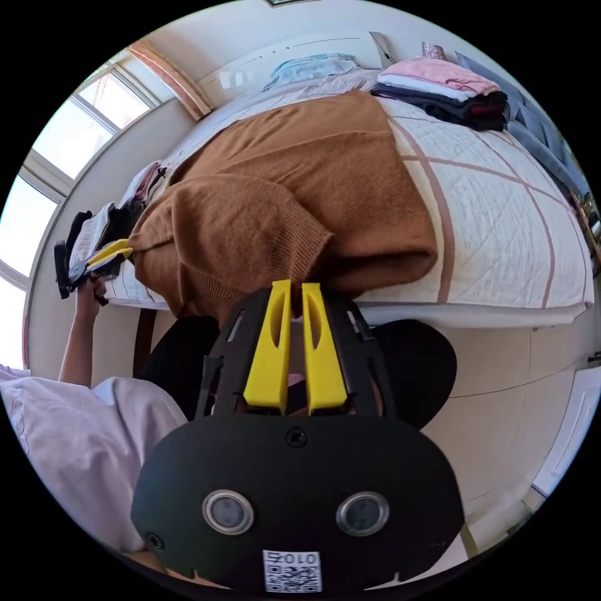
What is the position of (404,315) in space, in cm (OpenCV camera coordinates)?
(13.2, 1.1, 20.1)

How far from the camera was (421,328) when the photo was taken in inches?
7.67

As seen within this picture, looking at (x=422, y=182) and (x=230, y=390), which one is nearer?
(x=230, y=390)

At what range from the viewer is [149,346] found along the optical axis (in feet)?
3.924

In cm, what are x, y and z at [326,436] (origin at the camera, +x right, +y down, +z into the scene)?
(0.8, 4.0, 4.5)

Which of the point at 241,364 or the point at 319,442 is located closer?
the point at 319,442

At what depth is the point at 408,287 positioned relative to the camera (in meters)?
0.167

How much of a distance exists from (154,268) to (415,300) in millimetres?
437

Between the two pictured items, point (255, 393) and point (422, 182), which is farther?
point (422, 182)

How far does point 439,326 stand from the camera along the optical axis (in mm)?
203

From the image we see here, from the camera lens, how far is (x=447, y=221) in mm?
132

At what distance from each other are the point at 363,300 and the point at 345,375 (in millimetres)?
142

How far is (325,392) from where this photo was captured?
6.3 centimetres

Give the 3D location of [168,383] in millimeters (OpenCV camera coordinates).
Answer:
(-307, 177, 315)

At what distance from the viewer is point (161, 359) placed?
366 millimetres

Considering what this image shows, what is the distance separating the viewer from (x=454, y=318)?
18.4 centimetres

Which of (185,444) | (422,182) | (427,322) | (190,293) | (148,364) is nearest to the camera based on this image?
(185,444)

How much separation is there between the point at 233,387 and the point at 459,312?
25.2 centimetres

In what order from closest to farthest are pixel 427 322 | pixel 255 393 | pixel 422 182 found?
pixel 255 393, pixel 422 182, pixel 427 322

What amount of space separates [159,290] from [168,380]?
20.9cm

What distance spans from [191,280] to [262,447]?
11.19 inches

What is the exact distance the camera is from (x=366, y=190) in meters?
0.138

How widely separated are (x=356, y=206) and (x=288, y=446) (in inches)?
6.75
